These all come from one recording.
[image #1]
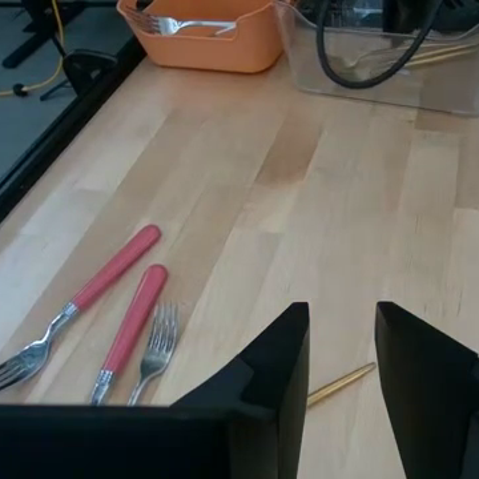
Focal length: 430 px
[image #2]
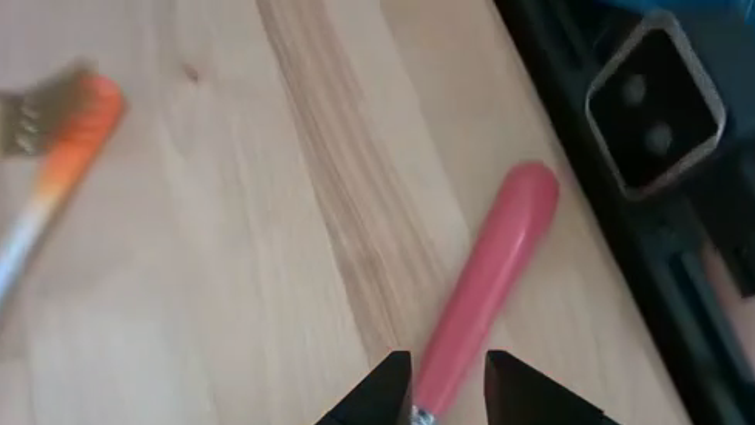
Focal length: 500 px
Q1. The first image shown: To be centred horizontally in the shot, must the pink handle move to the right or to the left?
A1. right

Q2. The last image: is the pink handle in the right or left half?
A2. right

